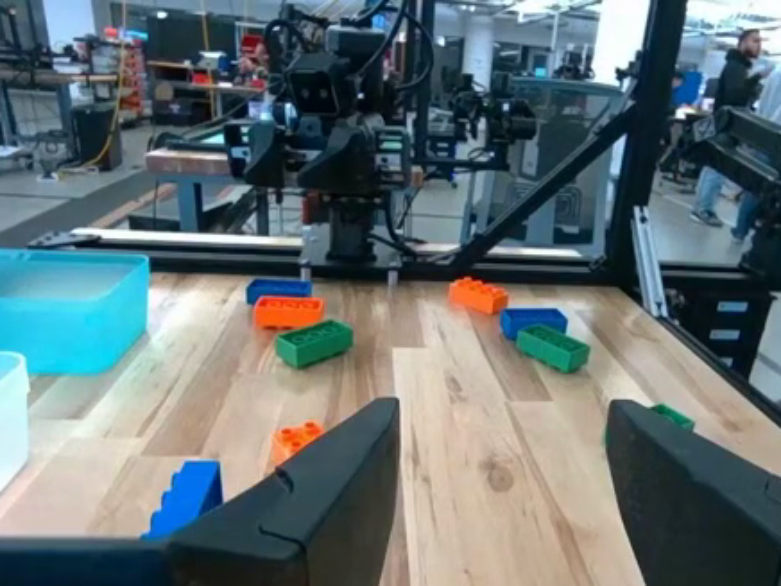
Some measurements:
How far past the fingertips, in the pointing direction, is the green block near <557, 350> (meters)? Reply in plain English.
The gripper's remaining advance to be level with the green block near <557, 350> is 0.406 meters.

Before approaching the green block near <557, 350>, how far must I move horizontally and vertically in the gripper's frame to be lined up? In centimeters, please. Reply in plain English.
To center the green block near <557, 350> on the tool axis, the gripper moves 7.9 centimeters to the right and 14.9 centimeters down.

